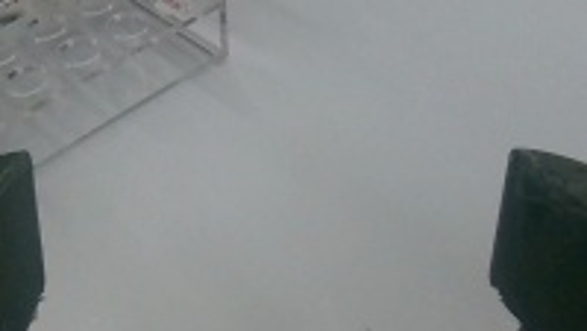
**Question:** Which is the more distant of the surface at (151, 320) and the surface at (218, 30)?
A: the surface at (151, 320)
B: the surface at (218, 30)
**Answer:** B

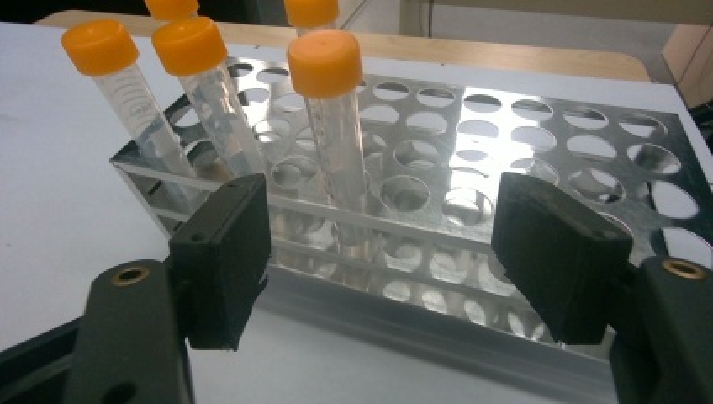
**Question:** Which is the more distant of the surface at (189, 44) and the surface at (451, 54)?
A: the surface at (189, 44)
B: the surface at (451, 54)
**Answer:** B

